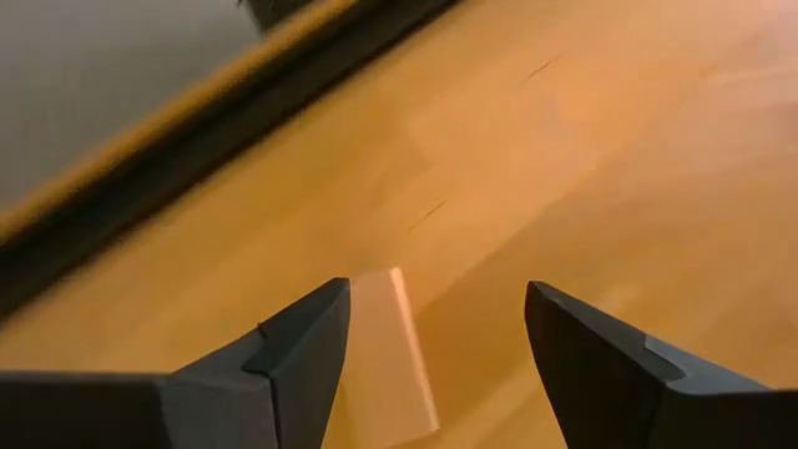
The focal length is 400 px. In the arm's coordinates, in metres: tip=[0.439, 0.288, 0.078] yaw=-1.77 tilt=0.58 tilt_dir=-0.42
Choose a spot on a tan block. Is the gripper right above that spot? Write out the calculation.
Tan block: pixel (379, 356)
Where the gripper would land: (404, 305)
Offset right in the image ≈ -0.011 m
Offset up in the image ≈ -0.021 m
Image right, in the arm's axes = (cos(yaw), sin(yaw)) = (cos(-1.77), sin(-1.77)) = (-0.198, -0.980)
Image up, in the arm's axes = (-sin(yaw), cos(yaw)) = (0.980, -0.198)
Move = offset right × image right + offset up × image up = -0.011 × (-0.198, -0.980) + (-0.021) × (0.980, -0.198) = (-0.018, 0.015) m
Target = tip + move = (0.439, 0.288) + (-0.018, 0.015) = (0.421, 0.303) m
Length of the move = √((-0.018)² + 0.015²) = 0.023 m
Lined up (within 0.02 m)? 0.023 ≥ 0.02, so no
